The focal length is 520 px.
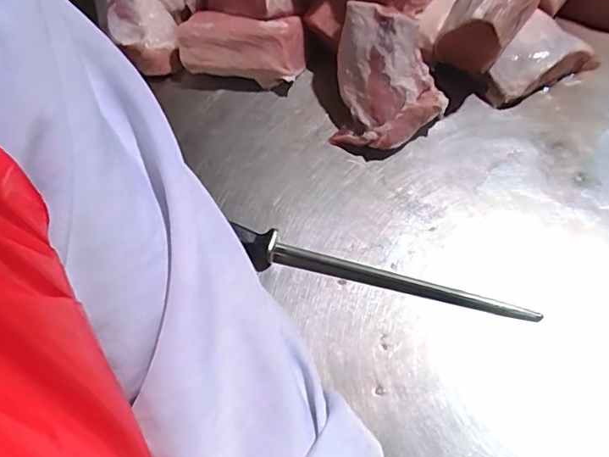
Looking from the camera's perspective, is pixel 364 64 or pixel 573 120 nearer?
pixel 364 64

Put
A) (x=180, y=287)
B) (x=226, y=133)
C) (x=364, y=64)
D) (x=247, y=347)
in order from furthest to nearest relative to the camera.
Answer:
(x=226, y=133) > (x=364, y=64) > (x=247, y=347) > (x=180, y=287)

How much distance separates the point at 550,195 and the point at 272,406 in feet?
1.712

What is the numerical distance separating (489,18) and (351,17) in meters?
0.166

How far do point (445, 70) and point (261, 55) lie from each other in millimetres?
260

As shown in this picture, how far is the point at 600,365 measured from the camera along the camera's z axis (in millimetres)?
544

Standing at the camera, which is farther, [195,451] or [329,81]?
[329,81]

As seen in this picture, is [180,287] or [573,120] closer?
[180,287]

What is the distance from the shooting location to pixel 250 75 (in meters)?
0.718

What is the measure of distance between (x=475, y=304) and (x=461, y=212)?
0.408ft

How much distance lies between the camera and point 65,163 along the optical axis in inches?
7.68

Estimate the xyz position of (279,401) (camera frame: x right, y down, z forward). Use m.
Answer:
(-0.012, 0.084, 0.252)

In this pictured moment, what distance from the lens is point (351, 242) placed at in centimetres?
62.2

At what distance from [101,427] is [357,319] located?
0.402 meters

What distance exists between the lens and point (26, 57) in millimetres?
182

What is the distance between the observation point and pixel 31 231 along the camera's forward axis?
167mm

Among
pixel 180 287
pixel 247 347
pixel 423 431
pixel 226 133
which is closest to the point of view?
pixel 180 287

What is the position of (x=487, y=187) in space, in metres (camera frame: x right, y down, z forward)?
(0.234, -0.052, 0.660)

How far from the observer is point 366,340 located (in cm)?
56.5

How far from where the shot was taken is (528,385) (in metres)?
0.535

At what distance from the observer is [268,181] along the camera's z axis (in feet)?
2.182

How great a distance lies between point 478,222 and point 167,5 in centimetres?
53.8

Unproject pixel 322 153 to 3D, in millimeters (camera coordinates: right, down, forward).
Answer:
(24, -100, 685)
